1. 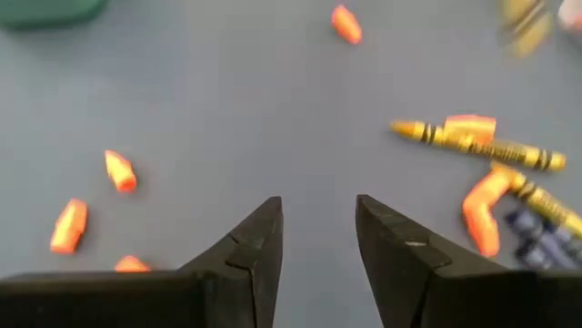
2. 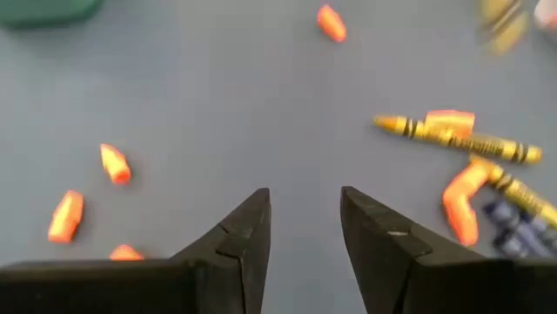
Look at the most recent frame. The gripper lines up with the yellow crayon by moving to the right.
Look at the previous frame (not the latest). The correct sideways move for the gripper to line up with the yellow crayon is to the right.
